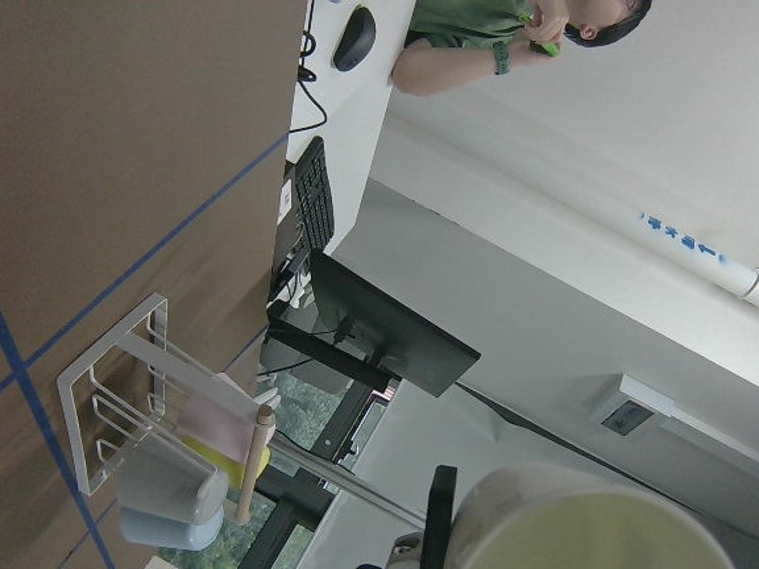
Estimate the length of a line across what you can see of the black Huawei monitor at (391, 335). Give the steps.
Actual span ~ 31.6 cm
Edges: (313, 285), (458, 378)
Span in the image = sqrt((458 - 313)**2 + (378 - 285)**2) = 172 px
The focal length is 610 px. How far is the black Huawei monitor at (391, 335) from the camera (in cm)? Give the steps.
Distance from the camera = focal length * actual span / span in the image = 610 * 31.6 / 172 = 112.1 cm
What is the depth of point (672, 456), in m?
2.815
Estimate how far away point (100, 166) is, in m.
0.445
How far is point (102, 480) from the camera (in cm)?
69.9
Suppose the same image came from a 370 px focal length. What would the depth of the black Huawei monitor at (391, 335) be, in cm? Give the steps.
Distance from the camera = focal length * actual span / span in the image = 370 * 31.6 / 172 = 68.0 cm
